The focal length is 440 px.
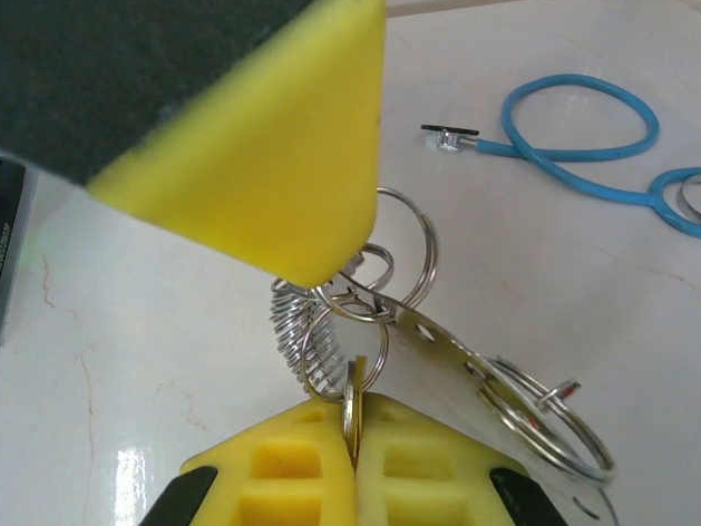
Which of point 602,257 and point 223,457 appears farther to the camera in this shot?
point 602,257

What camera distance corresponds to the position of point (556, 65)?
433 mm

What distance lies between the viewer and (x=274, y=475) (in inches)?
2.90

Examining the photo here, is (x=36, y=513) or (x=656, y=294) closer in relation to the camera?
(x=36, y=513)

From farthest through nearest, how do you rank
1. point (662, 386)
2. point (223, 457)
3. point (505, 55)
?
point (505, 55) > point (662, 386) > point (223, 457)

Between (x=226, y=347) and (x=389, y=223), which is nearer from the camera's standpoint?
(x=226, y=347)

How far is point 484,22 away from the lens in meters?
0.492

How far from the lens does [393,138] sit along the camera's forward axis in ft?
1.188

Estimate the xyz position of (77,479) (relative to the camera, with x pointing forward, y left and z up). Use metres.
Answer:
(0.205, 0.130, -0.103)

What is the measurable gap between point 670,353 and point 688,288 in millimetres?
53

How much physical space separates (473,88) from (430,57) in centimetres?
6.9

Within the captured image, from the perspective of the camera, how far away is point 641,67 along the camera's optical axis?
430mm

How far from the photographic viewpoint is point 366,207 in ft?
0.205

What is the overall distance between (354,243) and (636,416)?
226 mm

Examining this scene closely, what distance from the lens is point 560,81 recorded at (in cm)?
40.8

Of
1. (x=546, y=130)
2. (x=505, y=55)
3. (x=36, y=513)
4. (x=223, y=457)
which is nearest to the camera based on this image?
(x=223, y=457)

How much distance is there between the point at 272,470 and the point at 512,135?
33.4cm

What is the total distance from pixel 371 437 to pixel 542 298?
223 millimetres

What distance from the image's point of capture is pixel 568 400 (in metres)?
0.226

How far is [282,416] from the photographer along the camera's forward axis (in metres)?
0.079

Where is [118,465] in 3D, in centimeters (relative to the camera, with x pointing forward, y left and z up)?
(20.8, 11.2, -9.8)

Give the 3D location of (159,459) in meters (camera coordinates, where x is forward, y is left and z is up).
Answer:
(0.210, 0.092, -0.095)

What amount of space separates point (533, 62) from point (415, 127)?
16.8 centimetres
